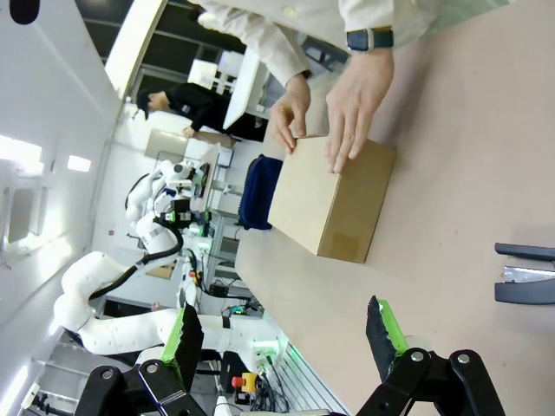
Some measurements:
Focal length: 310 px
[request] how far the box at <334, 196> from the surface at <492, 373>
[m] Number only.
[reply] 0.31
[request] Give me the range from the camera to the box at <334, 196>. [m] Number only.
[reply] 0.44
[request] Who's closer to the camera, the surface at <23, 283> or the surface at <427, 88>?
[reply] surface at <427, 88>
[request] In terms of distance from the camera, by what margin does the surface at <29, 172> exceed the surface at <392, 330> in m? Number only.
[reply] 2.16
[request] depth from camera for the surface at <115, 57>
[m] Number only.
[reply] 5.08
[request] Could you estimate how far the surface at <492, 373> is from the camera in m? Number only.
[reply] 0.23
